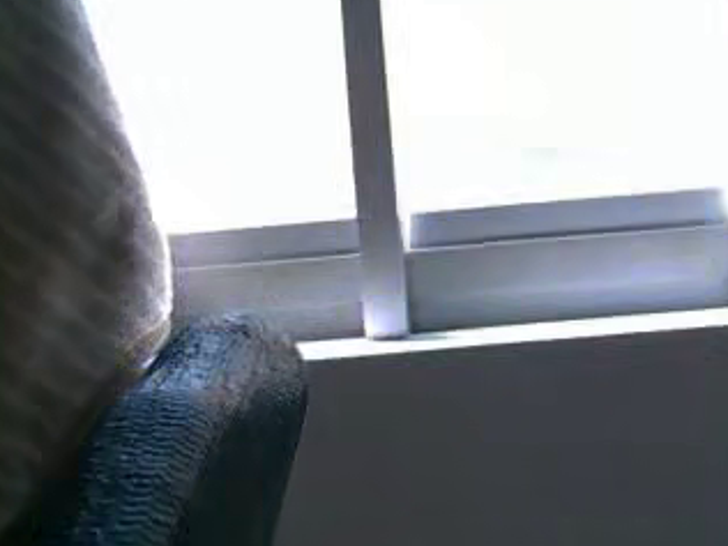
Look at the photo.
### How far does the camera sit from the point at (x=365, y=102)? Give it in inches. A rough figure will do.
16 inches.

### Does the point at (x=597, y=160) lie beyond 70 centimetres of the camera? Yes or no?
No.

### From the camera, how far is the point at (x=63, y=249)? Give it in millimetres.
387 millimetres.

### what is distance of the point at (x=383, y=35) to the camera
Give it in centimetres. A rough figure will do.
42 centimetres.

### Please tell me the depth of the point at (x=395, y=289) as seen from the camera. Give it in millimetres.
415 millimetres.

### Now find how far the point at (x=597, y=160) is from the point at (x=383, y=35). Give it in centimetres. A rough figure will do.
12 centimetres.

